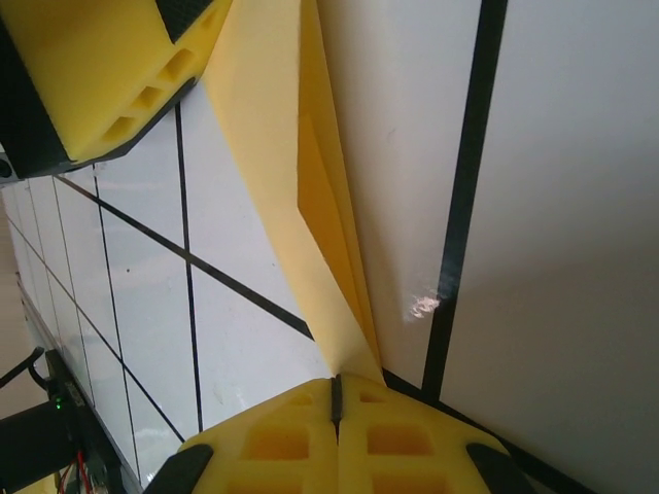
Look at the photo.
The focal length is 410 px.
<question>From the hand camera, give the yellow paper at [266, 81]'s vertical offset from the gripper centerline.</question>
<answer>up by 6.6cm</answer>
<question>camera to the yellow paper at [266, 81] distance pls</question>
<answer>9.0cm</answer>
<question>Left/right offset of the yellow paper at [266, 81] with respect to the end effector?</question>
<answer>left by 1.6cm</answer>
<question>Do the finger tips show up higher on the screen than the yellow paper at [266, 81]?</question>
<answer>no</answer>
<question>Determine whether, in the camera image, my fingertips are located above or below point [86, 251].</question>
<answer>below</answer>
